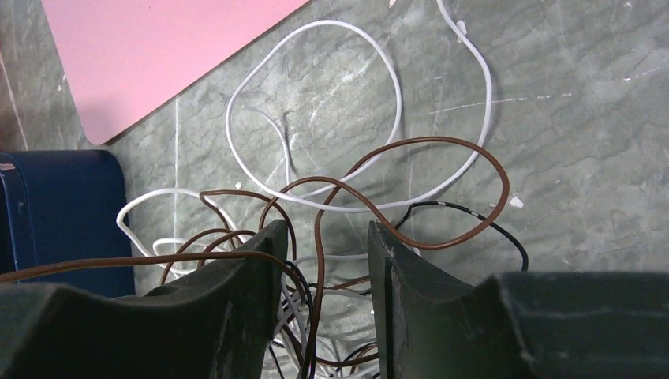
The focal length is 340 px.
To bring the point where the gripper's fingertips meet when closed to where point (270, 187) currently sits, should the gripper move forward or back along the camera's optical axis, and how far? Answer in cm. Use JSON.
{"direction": "forward", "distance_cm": 2.7}

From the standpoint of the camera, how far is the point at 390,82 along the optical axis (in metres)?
0.14

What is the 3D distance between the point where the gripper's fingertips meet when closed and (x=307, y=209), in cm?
2.3

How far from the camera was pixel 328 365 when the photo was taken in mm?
169

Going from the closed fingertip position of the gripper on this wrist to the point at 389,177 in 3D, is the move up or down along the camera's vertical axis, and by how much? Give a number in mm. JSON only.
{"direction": "up", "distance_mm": 23}

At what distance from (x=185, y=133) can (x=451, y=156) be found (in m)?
0.15

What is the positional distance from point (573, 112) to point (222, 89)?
160 millimetres

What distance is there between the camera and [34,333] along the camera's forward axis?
31 mm

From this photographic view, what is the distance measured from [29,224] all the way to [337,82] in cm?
18.3

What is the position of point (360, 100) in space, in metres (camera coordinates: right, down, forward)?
(0.009, -0.038, 0.150)

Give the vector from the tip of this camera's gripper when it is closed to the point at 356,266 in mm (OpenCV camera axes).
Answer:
(13, 18, 11)

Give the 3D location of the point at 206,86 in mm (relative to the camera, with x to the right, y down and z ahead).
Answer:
(-74, -56, 187)

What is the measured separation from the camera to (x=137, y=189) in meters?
0.22

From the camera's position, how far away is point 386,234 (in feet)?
0.41

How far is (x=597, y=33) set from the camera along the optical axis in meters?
0.11

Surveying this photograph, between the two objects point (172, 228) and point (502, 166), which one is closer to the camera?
point (502, 166)

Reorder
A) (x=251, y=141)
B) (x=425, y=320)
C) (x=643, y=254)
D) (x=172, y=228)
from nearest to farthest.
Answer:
(x=425, y=320) < (x=643, y=254) < (x=251, y=141) < (x=172, y=228)

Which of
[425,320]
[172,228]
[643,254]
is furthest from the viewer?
[172,228]

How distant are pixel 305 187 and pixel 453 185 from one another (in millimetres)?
69

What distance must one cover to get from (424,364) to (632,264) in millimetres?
101

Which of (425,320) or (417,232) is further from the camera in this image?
(417,232)

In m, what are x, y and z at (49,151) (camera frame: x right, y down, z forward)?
(-0.174, -0.021, 0.202)

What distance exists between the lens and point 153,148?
0.696 ft

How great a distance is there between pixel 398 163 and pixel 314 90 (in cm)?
5.3

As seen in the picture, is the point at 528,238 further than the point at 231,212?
No

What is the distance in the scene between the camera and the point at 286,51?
163 millimetres

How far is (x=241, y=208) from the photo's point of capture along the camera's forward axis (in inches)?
7.35
